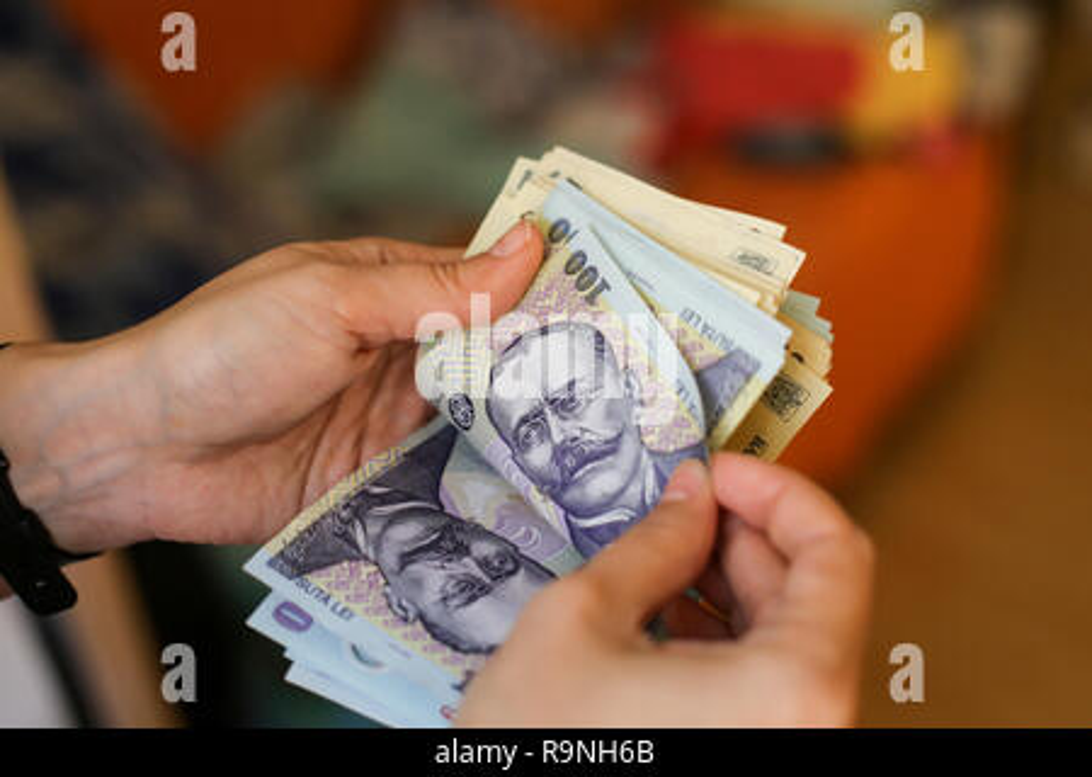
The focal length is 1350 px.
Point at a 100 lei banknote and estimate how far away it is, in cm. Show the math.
Position in the image: (573, 394)
Opposite edges: (549, 224), (629, 525)
Span in the image = sqrt((629 - 549)^2 + (525 - 224)^2) = 311 px
Physical span: about 8.5 cm
Depth = focal length * physical span / span in the image = 1350 * 8.5 / 311 = 36.9 cm
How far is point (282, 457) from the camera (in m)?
0.418
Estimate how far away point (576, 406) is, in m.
0.369
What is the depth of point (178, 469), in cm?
41.2
